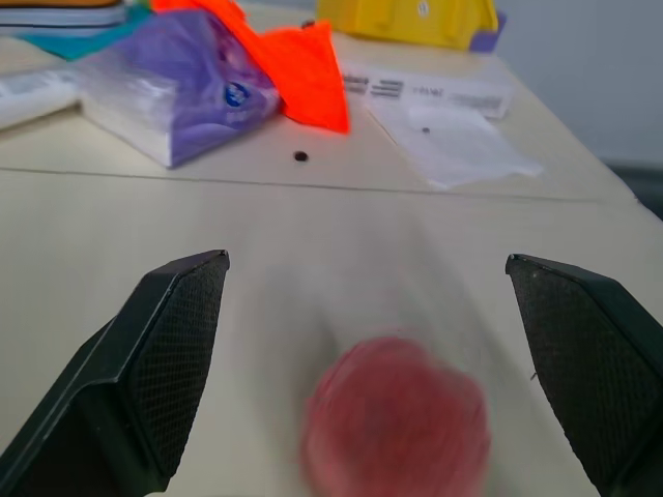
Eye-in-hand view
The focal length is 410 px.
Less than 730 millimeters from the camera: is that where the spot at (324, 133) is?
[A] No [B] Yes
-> [B] Yes
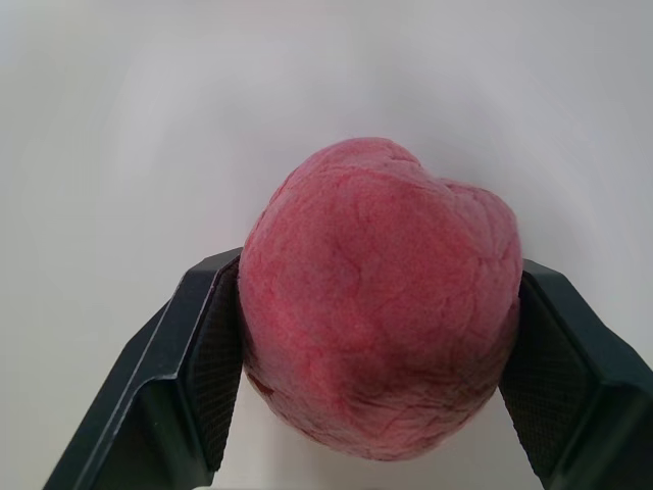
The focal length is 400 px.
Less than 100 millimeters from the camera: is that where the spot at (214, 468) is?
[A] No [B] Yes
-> [B] Yes
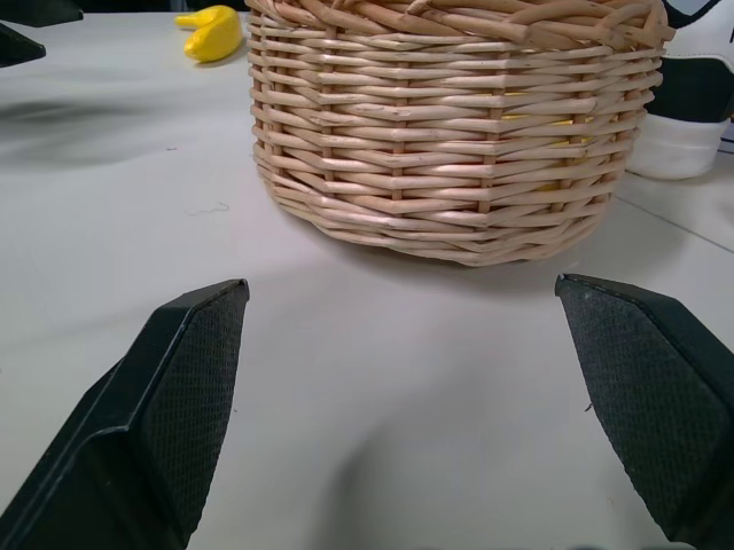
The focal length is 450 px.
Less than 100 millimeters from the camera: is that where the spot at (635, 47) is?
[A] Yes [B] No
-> [B] No
